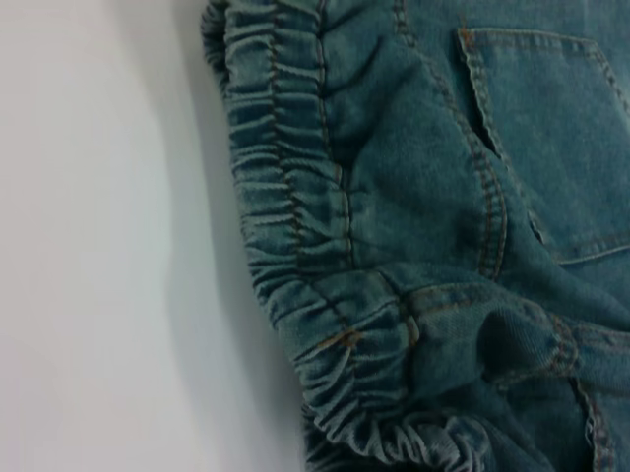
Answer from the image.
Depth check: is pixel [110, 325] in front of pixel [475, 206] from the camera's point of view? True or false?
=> true
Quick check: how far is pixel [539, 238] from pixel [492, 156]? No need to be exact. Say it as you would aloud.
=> four centimetres
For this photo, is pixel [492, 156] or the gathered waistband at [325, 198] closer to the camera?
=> the gathered waistband at [325, 198]
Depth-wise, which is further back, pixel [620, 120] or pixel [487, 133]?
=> pixel [620, 120]
